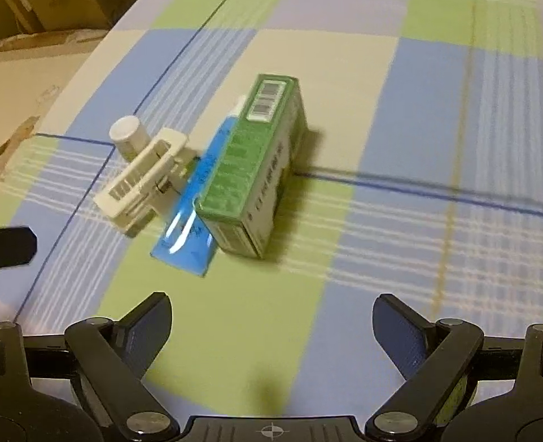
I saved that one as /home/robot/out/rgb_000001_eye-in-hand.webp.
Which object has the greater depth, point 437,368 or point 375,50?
Point 375,50
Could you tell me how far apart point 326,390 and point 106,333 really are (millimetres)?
Roughly 164 mm
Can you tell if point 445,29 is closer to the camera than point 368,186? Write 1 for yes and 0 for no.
0
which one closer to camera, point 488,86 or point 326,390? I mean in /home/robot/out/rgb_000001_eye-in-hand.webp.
Point 326,390
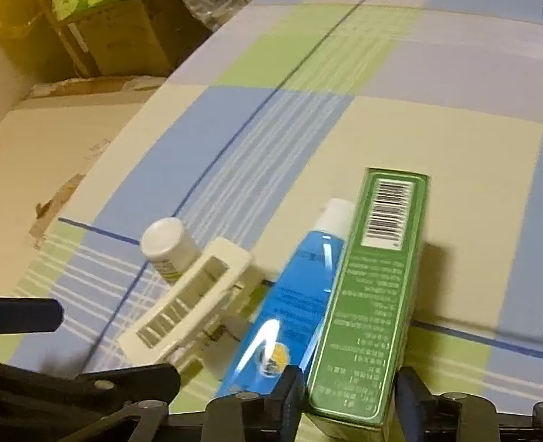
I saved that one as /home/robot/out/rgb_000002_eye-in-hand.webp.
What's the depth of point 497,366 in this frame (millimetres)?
Roughly 179 mm
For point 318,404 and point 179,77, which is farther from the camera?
Point 179,77
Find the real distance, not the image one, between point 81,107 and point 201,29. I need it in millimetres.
Roughly 395 mm
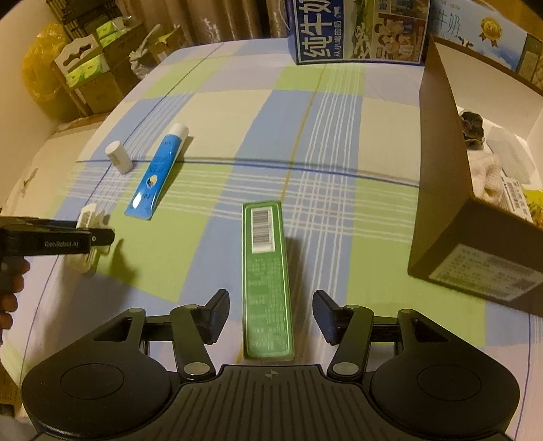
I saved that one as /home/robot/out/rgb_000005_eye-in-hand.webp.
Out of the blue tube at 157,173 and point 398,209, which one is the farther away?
The blue tube at 157,173
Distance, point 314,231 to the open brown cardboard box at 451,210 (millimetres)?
Roughly 131 mm
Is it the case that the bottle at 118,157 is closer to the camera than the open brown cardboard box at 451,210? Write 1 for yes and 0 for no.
0
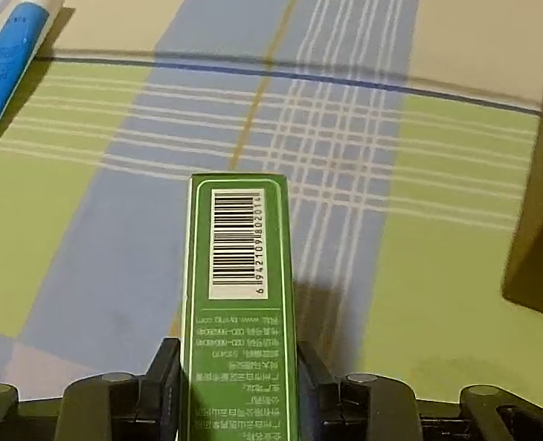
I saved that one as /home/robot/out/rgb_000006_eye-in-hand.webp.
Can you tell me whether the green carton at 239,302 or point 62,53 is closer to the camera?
The green carton at 239,302
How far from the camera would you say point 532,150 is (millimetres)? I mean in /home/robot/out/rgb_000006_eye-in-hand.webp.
Roughly 256 mm
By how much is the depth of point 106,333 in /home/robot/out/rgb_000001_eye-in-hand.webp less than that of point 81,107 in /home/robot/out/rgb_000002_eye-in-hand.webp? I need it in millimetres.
1057 mm
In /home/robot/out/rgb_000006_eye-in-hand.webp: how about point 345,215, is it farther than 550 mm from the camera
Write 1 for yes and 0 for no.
0
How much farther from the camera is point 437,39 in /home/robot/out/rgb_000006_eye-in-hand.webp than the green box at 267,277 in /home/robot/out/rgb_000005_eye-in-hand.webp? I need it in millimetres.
144 mm
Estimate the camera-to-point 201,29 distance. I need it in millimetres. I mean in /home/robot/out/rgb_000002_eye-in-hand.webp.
Roughly 1155 mm
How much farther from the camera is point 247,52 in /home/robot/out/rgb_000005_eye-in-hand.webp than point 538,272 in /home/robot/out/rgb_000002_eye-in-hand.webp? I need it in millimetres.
269 mm
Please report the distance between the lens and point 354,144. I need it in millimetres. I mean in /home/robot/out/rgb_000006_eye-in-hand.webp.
Roughly 267 mm
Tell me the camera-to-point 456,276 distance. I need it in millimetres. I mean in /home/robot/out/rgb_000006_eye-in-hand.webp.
Roughly 227 mm
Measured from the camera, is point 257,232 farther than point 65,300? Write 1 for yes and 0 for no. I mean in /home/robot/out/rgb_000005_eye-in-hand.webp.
0
